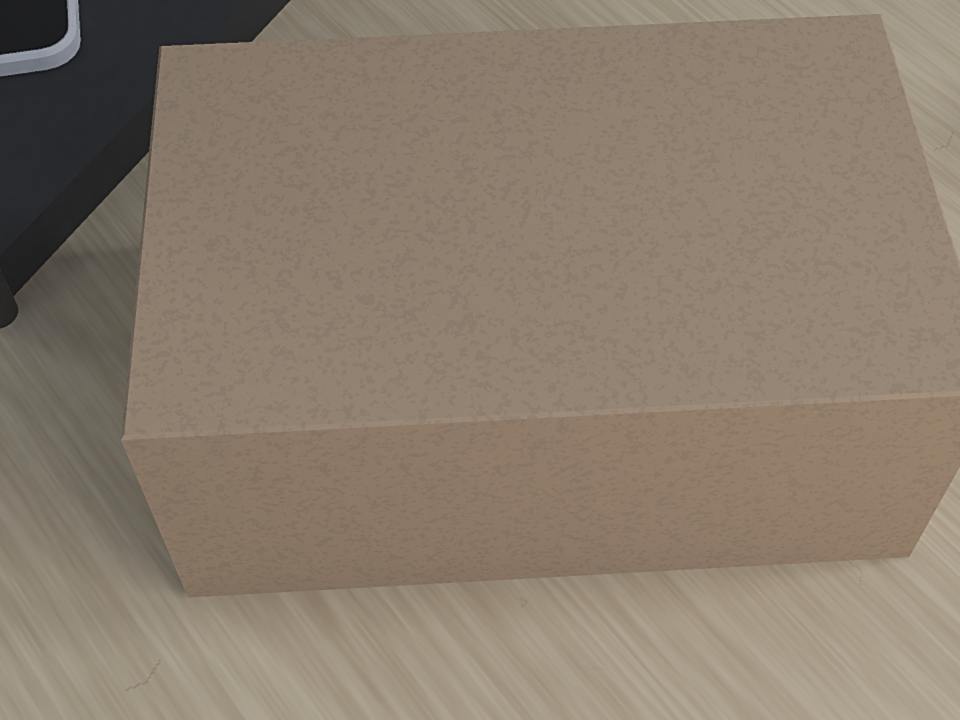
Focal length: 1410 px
For the spot at pixel <339, 587> versus the box near <540, 306>, the deeper object is the spot at pixel <339, 587>.
The spot at pixel <145, 288> is at a depth of 30.8cm.
From where the picture was taken, the spot at pixel <140, 562> is about 35.8cm away.
The straight-line distance between the spot at pixel <656, 265> and the box near <540, 306> is 2.8cm.
The depth of the spot at pixel <656, 265> is 31.1cm.
